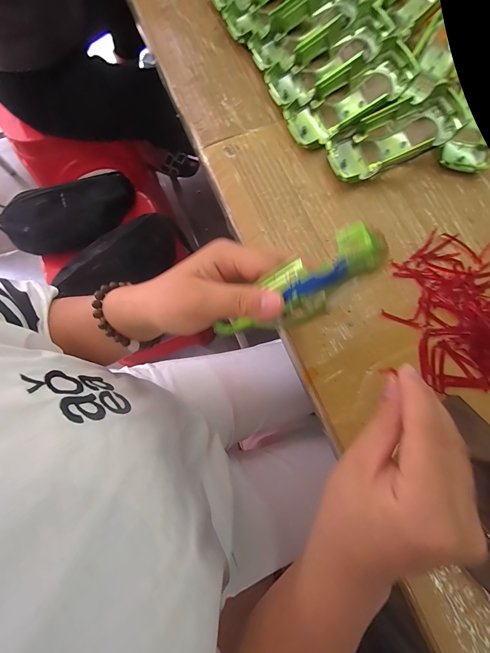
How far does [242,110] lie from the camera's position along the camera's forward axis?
0.322 m

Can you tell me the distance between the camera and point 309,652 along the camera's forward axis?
0.182 metres

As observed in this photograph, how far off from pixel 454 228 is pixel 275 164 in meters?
0.197

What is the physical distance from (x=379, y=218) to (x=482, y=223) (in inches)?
4.22

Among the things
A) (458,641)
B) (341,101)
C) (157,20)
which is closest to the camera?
(458,641)

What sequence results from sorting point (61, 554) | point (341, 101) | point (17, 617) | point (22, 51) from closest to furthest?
1. point (17, 617)
2. point (61, 554)
3. point (341, 101)
4. point (22, 51)

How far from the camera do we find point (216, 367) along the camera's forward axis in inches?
18.13

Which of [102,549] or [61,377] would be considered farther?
[61,377]

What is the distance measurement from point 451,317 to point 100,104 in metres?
0.804

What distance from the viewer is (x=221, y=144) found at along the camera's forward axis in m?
0.312

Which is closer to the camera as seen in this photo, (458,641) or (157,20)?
(458,641)

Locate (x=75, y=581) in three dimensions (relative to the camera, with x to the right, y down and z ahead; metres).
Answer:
(-0.083, 0.125, 0.141)

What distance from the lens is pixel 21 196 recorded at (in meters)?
0.562

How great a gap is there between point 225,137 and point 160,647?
0.412m

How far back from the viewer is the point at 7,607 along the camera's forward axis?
0.121m

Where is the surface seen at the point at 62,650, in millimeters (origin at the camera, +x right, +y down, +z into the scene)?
(-80, 143, 126)

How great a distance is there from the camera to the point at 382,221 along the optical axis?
29.8cm

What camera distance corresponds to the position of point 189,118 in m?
0.326

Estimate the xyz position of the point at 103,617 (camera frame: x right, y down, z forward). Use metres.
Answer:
(-0.069, 0.143, 0.141)

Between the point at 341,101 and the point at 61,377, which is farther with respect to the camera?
the point at 341,101

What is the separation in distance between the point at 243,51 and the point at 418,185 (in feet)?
0.831

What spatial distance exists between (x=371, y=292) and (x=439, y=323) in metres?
0.069

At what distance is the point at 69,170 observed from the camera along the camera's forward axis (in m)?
0.764
